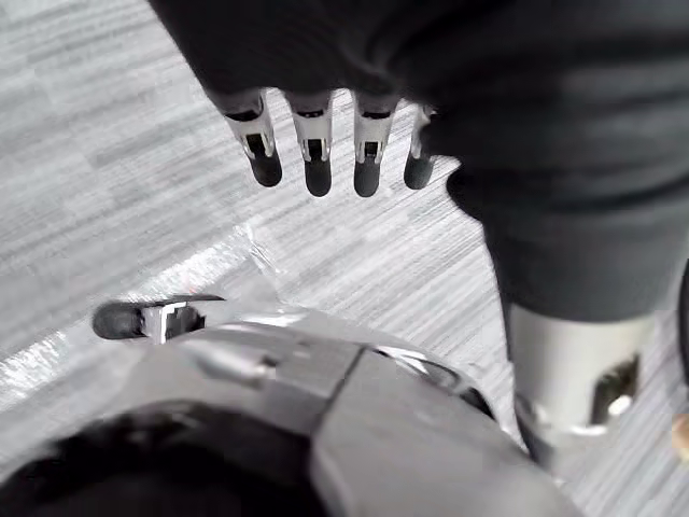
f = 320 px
### Need depth of pixel (x=589, y=362) from the camera.
Approx. 3 inches.

### What's the camera's distance to pixel (x=109, y=484)?
Approx. 4 inches.

### Tell me how far into the scene pixel (x=269, y=84) sits, measured from the camera.
Approx. 4 inches.

### Estimate depth: pixel (x=227, y=225).
Approx. 22 inches.

### Distance of pixel (x=524, y=269) from the lens?
Approx. 3 inches.

### Depth-wise, which is further back, pixel (x=141, y=322) or pixel (x=390, y=389)?
Pixel (x=141, y=322).

